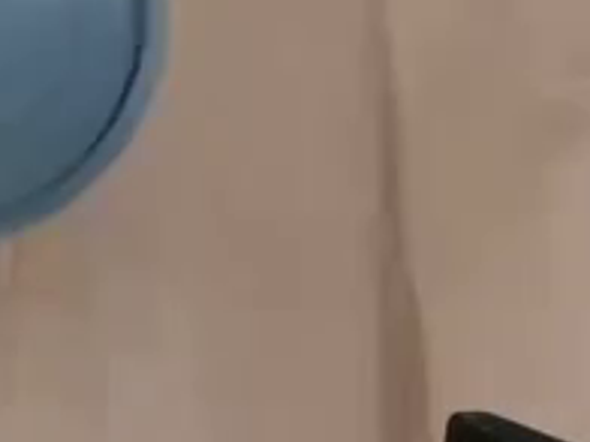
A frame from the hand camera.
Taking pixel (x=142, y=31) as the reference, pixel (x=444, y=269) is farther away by 3 inches.
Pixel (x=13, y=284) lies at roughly 7 inches from the camera.
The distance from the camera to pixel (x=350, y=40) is 8 inches.
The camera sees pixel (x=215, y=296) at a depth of 8 inches.
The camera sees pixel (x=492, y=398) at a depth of 9 inches.
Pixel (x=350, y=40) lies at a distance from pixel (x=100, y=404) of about 3 inches.
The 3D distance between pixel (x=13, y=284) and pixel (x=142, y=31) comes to 3 inches.
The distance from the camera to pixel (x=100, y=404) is 8 inches.
